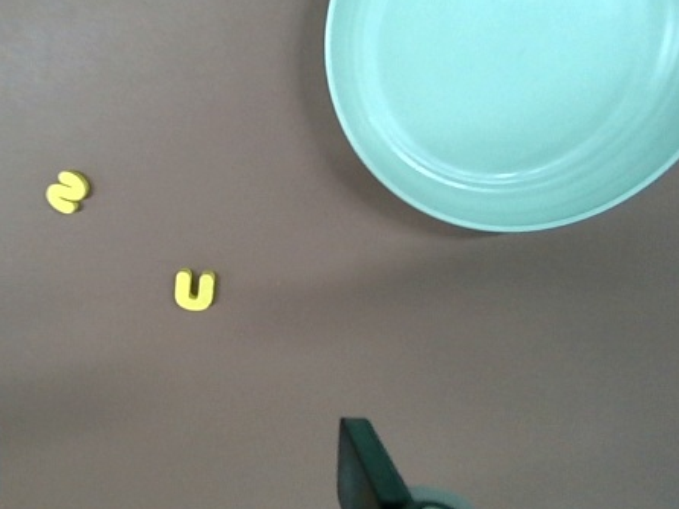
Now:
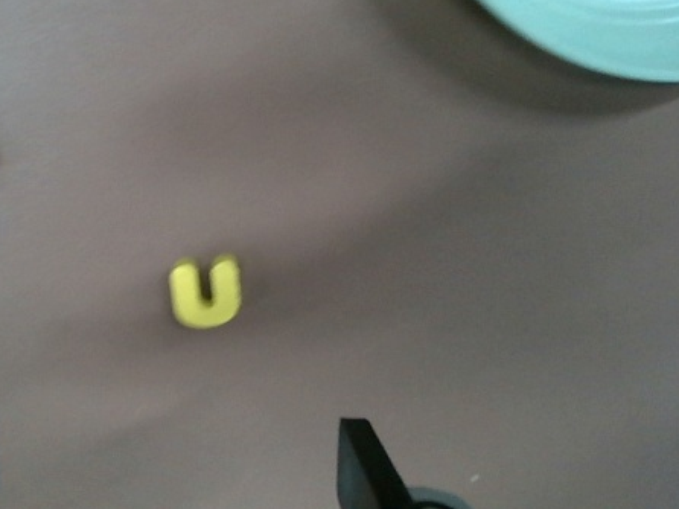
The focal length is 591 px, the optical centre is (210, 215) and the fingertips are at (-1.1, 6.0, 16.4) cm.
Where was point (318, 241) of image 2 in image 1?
[265, 275]
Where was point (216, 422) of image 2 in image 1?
[185, 368]
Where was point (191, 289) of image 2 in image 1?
[186, 285]
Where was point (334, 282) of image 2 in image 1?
[270, 301]
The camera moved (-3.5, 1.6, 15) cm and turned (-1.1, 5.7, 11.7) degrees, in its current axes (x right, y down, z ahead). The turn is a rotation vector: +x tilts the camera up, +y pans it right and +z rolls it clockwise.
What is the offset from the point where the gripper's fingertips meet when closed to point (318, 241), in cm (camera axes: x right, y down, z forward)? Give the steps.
In image 1: (265, 275)
Lens distortion: small
With the camera's turn undone = (265, 275) rotated by (1.1, -5.7, -11.7) degrees = (216, 257)
Disparity in x = 216 − 318 = -102 px
Pixels from centre = 216 − 210 = 6 px
Depth = (focal length × move right − pixels from centre × move ahead) / disparity = (591 × (-3.5) − 6 × 15) / (-102) = (-2068.5 − 90) / (-102) = -2158.5 / (-102) = 21.2 cm
Right of the camera = (x − centre x) × depth / focal length = (318 − 210) × 21.2 / 591 = 3.9 cm
Down from the camera = (y − centre y) × depth / focal length = (241 − 215) × 21.2 / 591 = 0.9 cm
From the fingertips = (right, down, depth) − fingertips = (3.9, 0.9, 21.2) − (-1.1, 6.0, 16.4) = (5.0, -5.1, 4.8) cm
Would closing now pinch that exact spot? no
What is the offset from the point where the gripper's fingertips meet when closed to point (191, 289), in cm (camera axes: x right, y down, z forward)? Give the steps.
In image 1: (186, 285)
Lens distortion: small
With the camera's turn undone = (186, 285) rotated by (1.1, -5.7, -11.7) degrees = (141, 284)
Disparity in x = 141 − 191 = -50 px
Pixels from centre = 141 − 210 = -69 px
Depth = (focal length × move right − pixels from centre × move ahead) / disparity = (591 × (-3.5) − (-69) × 15) / (-50) = (-2068.5 − (-1035)) / (-50) = -1033.5 / (-50) = 20.7 cm
Right of the camera = (x − centre x) × depth / focal length = (191 − 210) × 20.7 / 591 = -0.7 cm
Down from the camera = (y − centre y) × depth / focal length = (289 − 215) × 20.7 / 591 = 2.6 cm
From the fingertips = (right, down, depth) − fingertips = (-0.7, 2.6, 20.7) − (-1.1, 6.0, 16.4) = (0.4, -3.4, 4.3) cm
Would closing now pinch that exact spot? no
